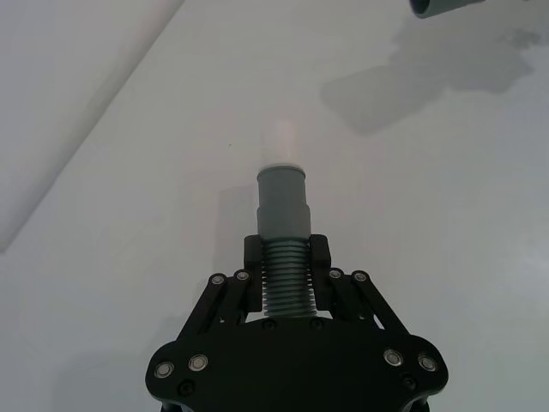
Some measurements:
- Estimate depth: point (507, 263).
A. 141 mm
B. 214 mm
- B
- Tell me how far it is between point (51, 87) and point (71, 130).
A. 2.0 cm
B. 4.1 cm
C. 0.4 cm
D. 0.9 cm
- B
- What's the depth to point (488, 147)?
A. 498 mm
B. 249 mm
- B
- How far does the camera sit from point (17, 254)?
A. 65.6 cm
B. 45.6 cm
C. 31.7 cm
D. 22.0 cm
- D
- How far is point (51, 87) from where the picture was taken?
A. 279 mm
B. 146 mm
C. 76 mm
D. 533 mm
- A
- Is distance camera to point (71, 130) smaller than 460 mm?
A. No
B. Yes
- B
